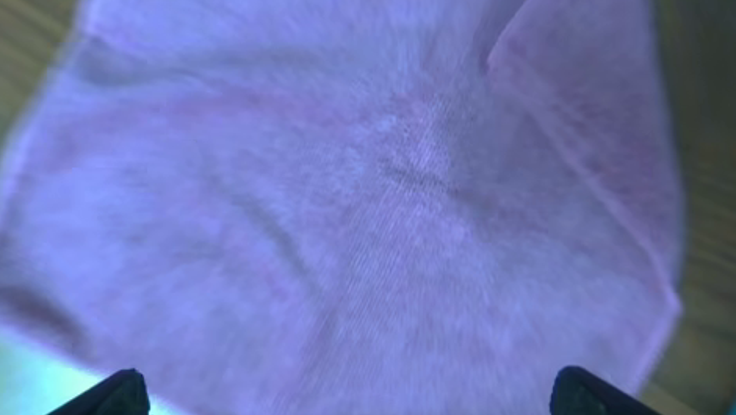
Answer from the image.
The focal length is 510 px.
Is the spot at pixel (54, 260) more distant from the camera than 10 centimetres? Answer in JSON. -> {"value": true}
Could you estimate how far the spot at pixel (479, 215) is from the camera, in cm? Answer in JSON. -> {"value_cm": 23.6}
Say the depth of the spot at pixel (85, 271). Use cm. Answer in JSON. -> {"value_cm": 23.4}
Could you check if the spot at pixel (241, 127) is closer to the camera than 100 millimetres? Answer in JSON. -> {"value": false}
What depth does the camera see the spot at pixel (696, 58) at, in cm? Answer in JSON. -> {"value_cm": 23.4}
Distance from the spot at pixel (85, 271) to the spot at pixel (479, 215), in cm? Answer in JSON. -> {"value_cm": 18.8}
